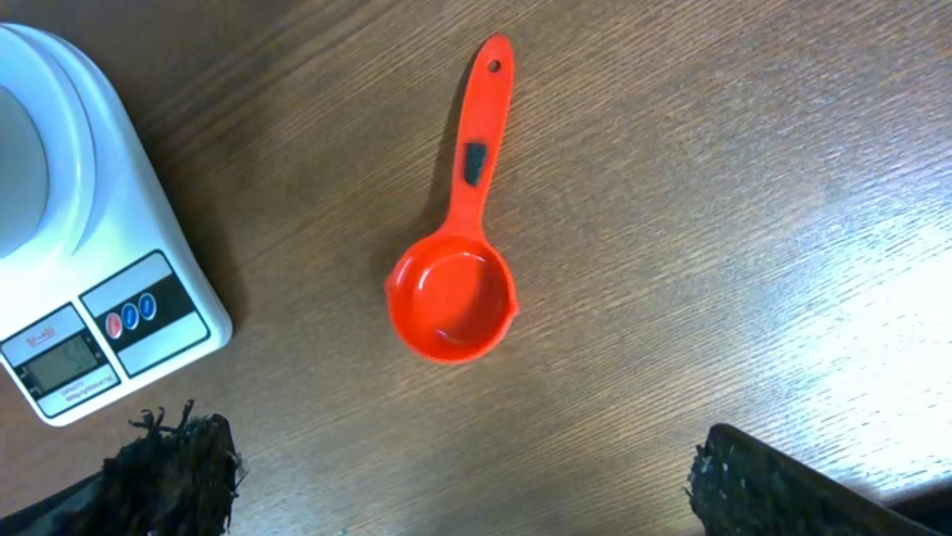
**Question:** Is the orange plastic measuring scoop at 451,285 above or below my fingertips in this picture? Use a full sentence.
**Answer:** The orange plastic measuring scoop at 451,285 appears above the fingertips in the picture.

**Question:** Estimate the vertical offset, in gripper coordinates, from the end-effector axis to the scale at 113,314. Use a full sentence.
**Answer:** For the arm to point straight at the scale at 113,314, its up/down shift in the gripper's own frame is 2.7 inches down.

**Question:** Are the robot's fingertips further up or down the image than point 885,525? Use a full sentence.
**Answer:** In the image, the robot's fingertips appear further up.

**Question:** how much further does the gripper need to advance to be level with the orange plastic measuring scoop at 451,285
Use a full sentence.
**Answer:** Depth-wise, along the approach, the orange plastic measuring scoop at 451,285 lies in front of the fingers by 5.8 inches.

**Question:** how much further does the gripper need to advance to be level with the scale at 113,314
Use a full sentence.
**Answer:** Depth-wise, along the approach, the scale at 113,314 lies in front of the fingers by 6.6 inches.

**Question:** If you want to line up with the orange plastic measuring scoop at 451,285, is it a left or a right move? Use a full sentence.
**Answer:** The lateral correction needed for the orange plastic measuring scoop at 451,285 is to the left.

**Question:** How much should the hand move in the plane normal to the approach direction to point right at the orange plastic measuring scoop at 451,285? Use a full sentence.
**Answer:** In the gripper frame, pointing the fingers straight at the orange plastic measuring scoop at 451,285 calls for a shift of 0.4 inches to the left and 1.5 inches down.

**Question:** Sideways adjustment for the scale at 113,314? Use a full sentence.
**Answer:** Measured left/right from the fingertips, the scale at 113,314 sits 8.2 inches to the left.

